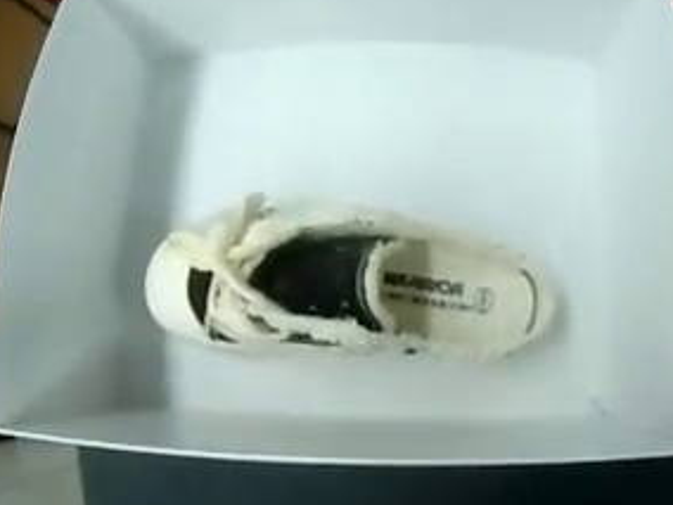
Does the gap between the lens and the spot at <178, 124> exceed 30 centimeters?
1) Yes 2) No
1
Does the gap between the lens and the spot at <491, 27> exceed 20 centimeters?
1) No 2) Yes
2
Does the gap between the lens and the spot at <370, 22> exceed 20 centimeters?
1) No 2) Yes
2
